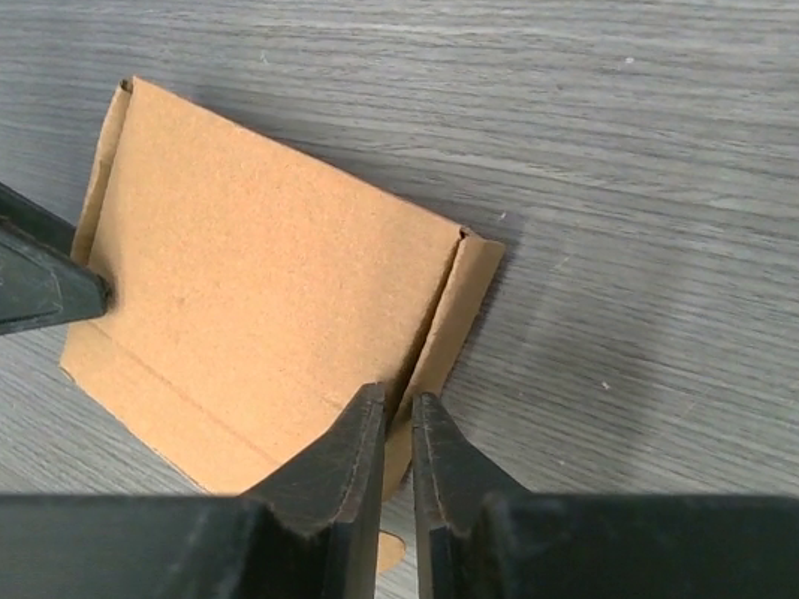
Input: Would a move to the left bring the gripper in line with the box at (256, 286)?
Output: Yes.
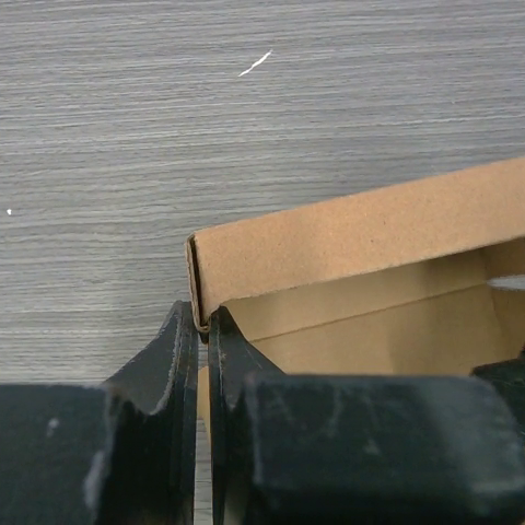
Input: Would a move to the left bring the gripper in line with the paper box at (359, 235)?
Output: No.
